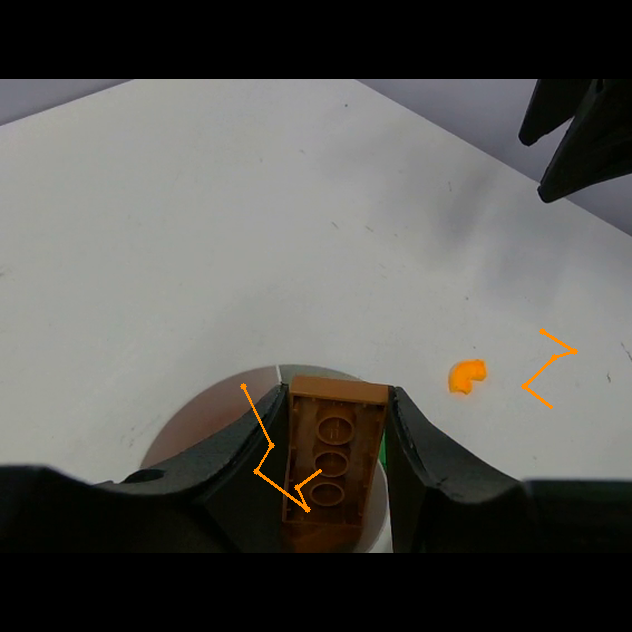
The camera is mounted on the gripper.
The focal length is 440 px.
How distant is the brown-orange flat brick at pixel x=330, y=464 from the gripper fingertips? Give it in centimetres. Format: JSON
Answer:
{"answer_cm": 2.4}
